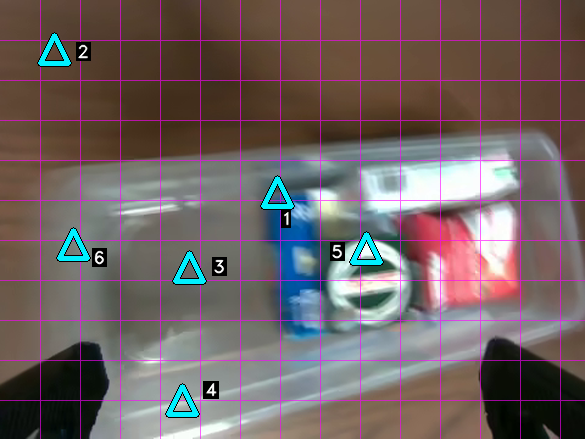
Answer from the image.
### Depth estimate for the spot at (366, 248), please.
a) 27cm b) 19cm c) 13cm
a) 27cm

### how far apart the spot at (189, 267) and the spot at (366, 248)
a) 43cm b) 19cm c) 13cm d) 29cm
c) 13cm

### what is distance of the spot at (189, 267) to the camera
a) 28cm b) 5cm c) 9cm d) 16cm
a) 28cm

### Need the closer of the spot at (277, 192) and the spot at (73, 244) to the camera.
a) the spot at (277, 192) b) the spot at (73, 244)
b) the spot at (73, 244)

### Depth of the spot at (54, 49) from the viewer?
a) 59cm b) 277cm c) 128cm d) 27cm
d) 27cm

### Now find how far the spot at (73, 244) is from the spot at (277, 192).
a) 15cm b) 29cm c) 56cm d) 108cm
a) 15cm

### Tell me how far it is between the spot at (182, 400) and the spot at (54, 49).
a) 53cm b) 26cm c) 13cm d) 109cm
b) 26cm

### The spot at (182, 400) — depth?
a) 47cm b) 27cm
b) 27cm

